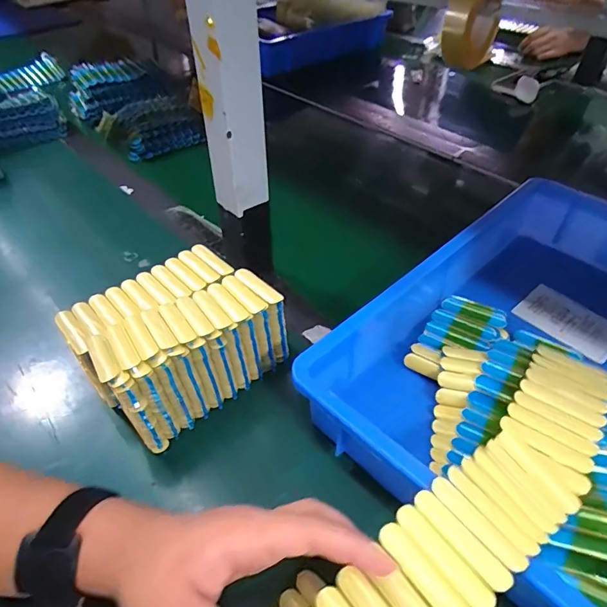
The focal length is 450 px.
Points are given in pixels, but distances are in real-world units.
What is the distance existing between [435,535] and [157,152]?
28.61 inches

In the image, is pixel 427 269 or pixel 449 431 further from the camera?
pixel 427 269

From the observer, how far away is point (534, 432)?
0.33 metres

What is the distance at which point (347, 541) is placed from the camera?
234 mm

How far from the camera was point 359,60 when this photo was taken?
115.7 cm

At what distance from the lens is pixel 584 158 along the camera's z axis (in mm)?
1098

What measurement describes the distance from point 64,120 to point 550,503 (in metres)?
0.94

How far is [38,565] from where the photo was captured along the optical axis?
263mm

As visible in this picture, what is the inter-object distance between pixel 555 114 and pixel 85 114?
3.424 feet

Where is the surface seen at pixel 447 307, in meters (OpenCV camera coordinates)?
(0.149, 0.004, 0.464)

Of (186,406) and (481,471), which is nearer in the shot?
(481,471)

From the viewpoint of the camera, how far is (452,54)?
80.2cm

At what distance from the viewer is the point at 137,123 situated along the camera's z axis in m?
0.77

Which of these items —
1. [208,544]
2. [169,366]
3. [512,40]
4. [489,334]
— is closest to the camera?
[208,544]

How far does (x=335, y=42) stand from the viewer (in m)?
1.09

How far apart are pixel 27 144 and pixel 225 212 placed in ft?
1.78

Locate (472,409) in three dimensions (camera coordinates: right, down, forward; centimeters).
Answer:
(14.7, 9.2, 39.0)

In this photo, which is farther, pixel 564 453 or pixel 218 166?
pixel 218 166

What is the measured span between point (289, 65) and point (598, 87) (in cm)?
71.2

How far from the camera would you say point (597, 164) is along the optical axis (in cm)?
109.1

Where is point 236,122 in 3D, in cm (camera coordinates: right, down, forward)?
(-6.1, -16.4, 40.5)

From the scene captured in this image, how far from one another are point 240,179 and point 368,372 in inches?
8.90

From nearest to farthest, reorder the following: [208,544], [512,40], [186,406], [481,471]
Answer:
[208,544], [481,471], [186,406], [512,40]
